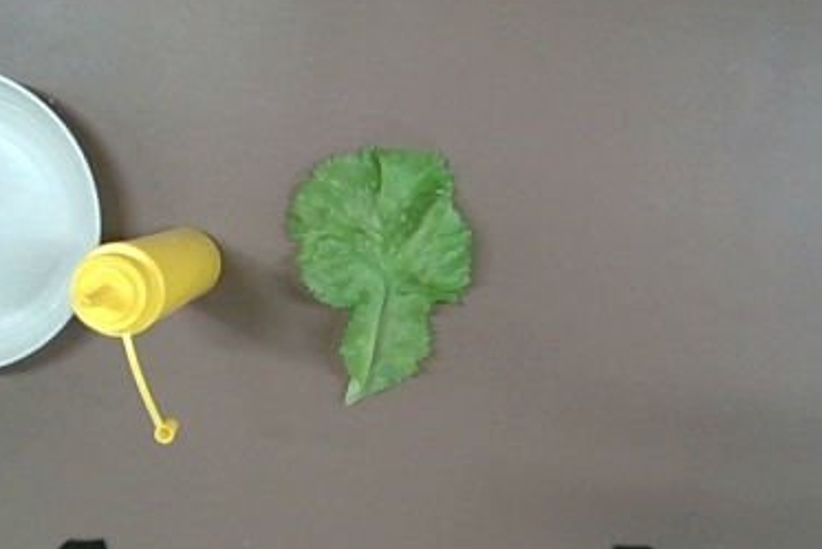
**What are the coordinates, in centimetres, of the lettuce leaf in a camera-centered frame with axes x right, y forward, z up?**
-2.7, 55.5, 1.3

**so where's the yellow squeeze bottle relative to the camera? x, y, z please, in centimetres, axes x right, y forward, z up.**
-14.4, 42.2, -1.4

